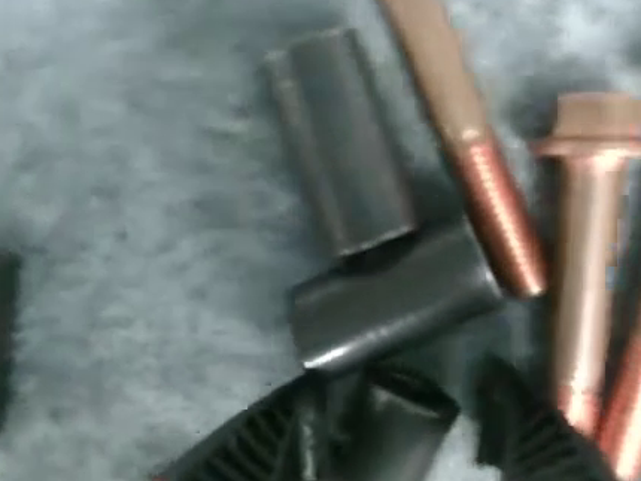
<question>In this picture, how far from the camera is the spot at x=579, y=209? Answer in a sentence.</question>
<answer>Its depth is about 9.7 cm.</answer>
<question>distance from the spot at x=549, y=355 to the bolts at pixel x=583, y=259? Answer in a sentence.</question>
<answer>I'd say 1.8 cm.</answer>
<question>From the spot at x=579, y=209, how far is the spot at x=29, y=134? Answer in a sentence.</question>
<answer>It's about 9.7 cm.</answer>
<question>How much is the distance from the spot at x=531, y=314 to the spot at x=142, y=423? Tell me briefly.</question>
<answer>Straight line: 7.5 cm.</answer>
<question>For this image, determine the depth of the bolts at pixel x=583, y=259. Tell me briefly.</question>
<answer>Estimated at 9.7 cm.</answer>
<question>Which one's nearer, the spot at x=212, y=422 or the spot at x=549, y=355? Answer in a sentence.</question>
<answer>The spot at x=549, y=355 is nearer the lens.</answer>
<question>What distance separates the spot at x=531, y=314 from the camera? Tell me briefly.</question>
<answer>Estimated at 11.3 cm.</answer>
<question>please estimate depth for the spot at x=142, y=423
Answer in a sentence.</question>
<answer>It's roughly 13.0 cm from the lens.</answer>
